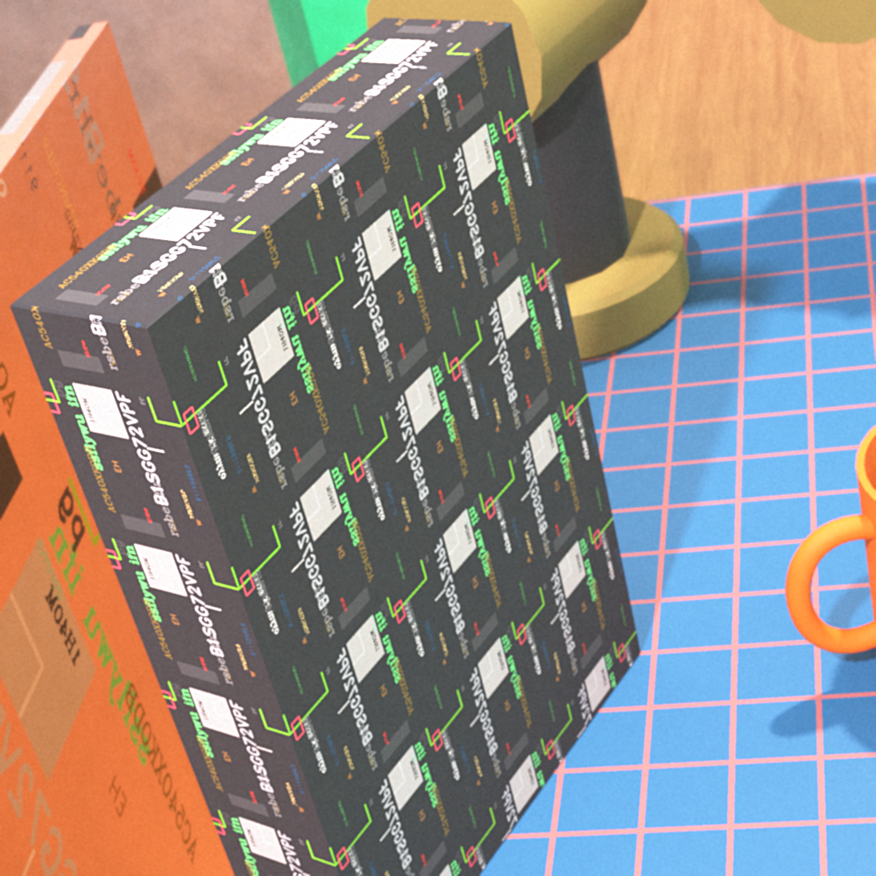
A string stretched from point <307, 658> to the box at <351, 461> would measure 0.066 meters.
The camera is separated from the box at <351, 461> by 0.622 meters.
The camera sees point <251, 204> at a depth of 0.583 meters.
